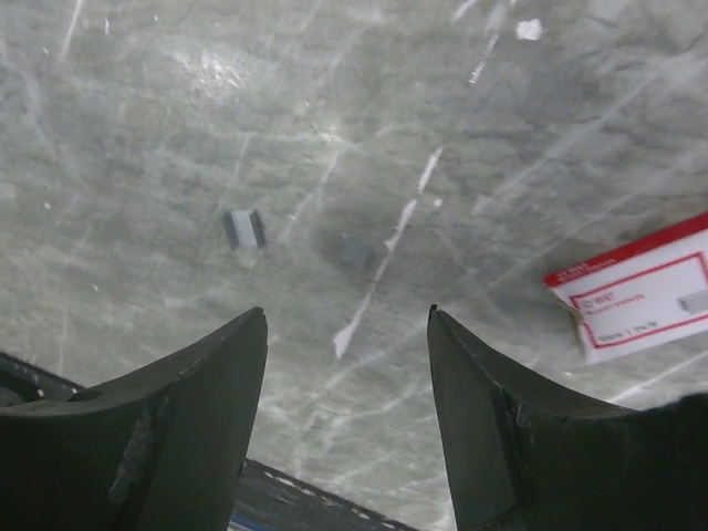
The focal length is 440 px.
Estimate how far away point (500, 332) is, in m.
0.182
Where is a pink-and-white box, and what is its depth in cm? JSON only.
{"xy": [642, 290], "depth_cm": 14.9}
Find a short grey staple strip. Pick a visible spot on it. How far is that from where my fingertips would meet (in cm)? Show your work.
Where the fingertips would meet: at (346, 317), depth ≈ 14.9 cm
Short grey staple strip: at (243, 228), depth ≈ 18.1 cm
Forward = object depth − fingertip depth = 18.1 − 14.9 = 3.2 cm
Right of the fingertips ≈ -4.4 cm
Down from the fingertips ≈ -3.3 cm
Distance = √(forward² + right² + down²) = √(3.2² + (-4.4)² + (-3.3)²) = 6.4 cm
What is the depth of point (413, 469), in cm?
23.6
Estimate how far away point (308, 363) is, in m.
0.212
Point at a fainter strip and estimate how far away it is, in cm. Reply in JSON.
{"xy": [354, 252], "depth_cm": 17.7}
